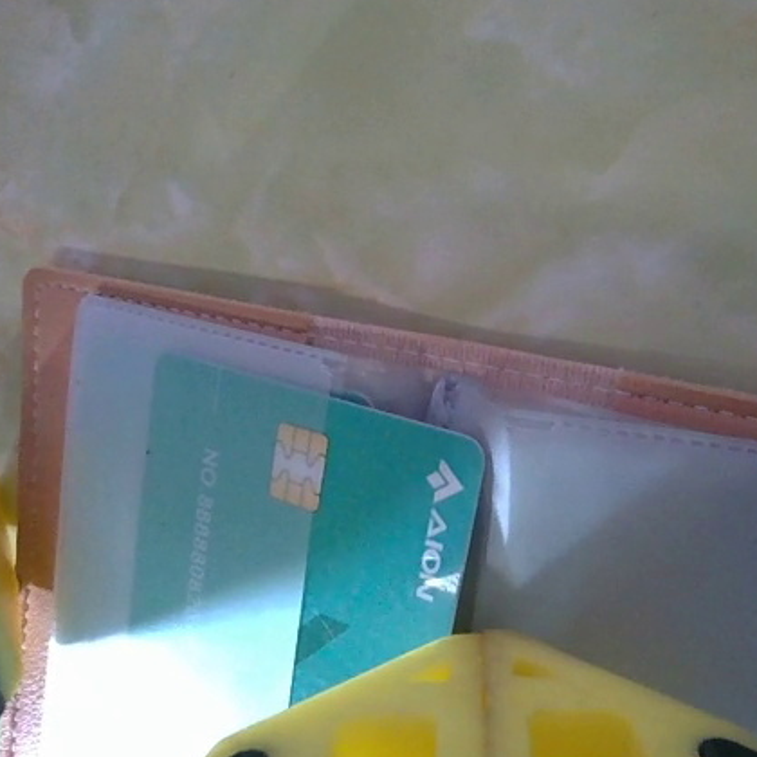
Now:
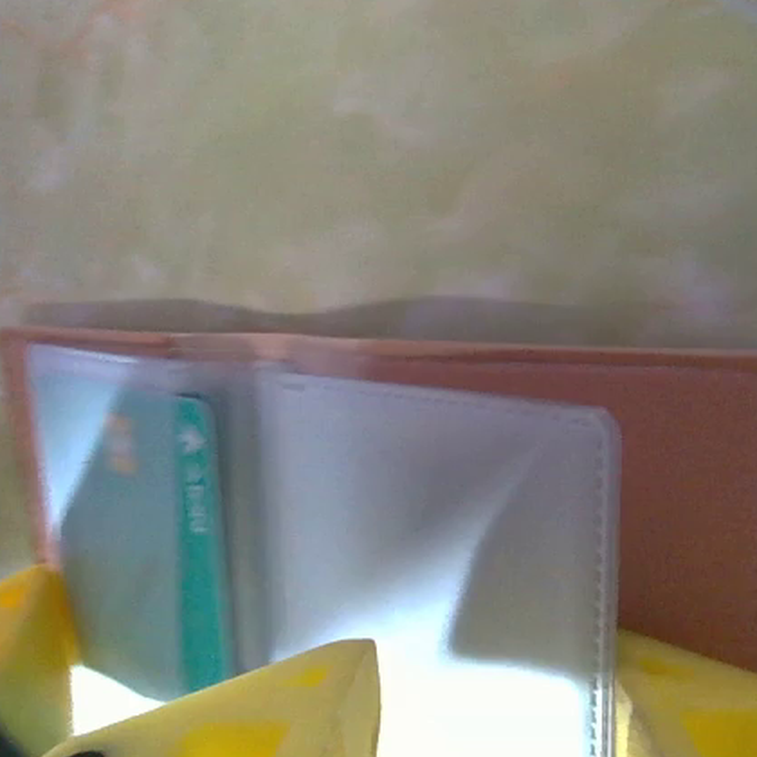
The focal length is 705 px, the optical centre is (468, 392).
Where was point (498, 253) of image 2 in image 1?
[661, 218]
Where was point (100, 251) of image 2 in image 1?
[120, 174]
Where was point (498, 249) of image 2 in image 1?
[662, 214]
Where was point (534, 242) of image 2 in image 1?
[708, 210]
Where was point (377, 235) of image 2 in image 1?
[506, 185]
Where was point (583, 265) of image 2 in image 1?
out of view
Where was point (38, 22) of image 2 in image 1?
out of view
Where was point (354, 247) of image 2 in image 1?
[473, 197]
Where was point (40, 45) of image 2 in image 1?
out of view
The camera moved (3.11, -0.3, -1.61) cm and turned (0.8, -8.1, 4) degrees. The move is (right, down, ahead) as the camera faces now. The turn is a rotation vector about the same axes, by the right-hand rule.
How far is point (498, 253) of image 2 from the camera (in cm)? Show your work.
In image 1: (661, 218)
Lens distortion: small
Without the rotation = (661, 218) rotated by (-0.8, 8.1, -4) degrees = (759, 203)
Parallax in x = 759 − 498 = 261 px
Pixels from centre = 759 − 468 = 291 px
Depth = (focal length × move right − pixels from centre × move ahead) ÷ parallax = (705 × 3.11 − 291 × (-1.61)) ÷ 261 = (2192.55 − (-468.51)) ÷ 261 = 2661.06 ÷ 261 = 10.2 cm
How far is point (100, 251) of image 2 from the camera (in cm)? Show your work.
In image 1: (120, 174)
Lens distortion: small
Without the rotation = (120, 174) rotated by (-0.8, 8.1, -4) degrees = (225, 217)
Parallax in x = 225 − 100 = 125 px
Pixels from centre = 225 − 468 = -243 px
Depth = (focal length × move right − pixels from centre × move ahead) ÷ parallax = (705 × 3.11 − (-243) × (-1.61)) ÷ 125 = (2192.55 − 391.23) ÷ 125 = 1801.32 ÷ 125 = 14.4 cm
